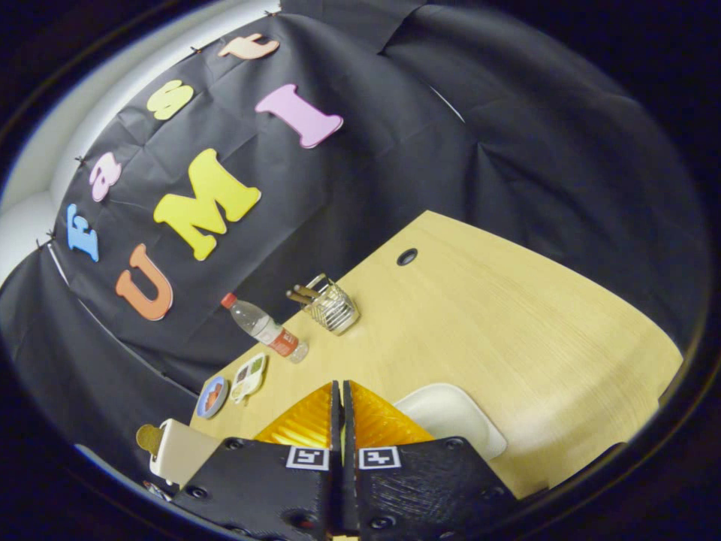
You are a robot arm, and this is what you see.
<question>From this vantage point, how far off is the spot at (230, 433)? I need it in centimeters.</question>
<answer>40.7 centimeters</answer>
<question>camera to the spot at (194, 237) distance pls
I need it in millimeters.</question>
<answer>714 millimeters</answer>
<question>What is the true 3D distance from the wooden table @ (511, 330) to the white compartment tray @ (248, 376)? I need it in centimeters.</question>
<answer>65.5 centimeters</answer>
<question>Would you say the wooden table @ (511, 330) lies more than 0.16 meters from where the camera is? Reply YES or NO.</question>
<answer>YES</answer>
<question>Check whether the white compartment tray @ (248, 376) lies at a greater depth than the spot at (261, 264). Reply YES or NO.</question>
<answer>NO</answer>
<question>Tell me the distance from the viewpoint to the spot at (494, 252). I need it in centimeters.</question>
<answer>37.7 centimeters</answer>
